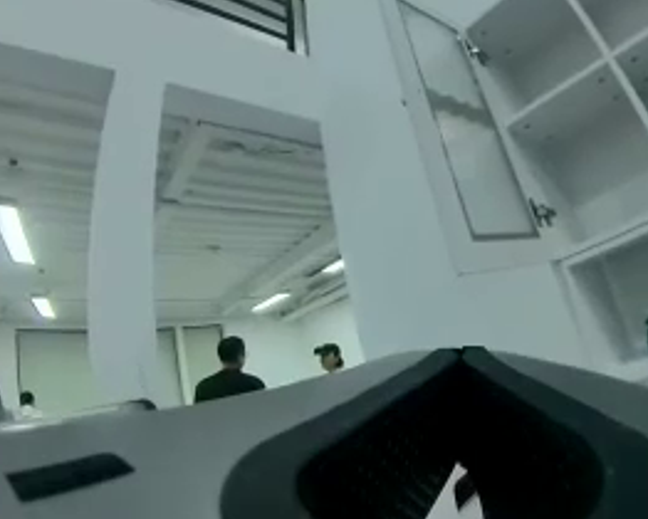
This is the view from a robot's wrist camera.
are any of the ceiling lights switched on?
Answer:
yes, they're lit
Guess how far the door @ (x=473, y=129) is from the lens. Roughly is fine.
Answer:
It's roughly 0.6 meters from the lens.
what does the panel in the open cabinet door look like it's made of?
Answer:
glass, it seems
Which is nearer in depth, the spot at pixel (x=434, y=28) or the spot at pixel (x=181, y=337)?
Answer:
the spot at pixel (x=434, y=28)
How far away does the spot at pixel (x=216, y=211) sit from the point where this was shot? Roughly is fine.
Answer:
About 3.2 meters.
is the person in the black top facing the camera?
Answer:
no, facing away
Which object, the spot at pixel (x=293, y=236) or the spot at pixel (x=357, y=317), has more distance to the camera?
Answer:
The spot at pixel (x=293, y=236), by depth.
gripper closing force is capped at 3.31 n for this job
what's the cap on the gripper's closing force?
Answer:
the closing force is capped at 3.31 n.
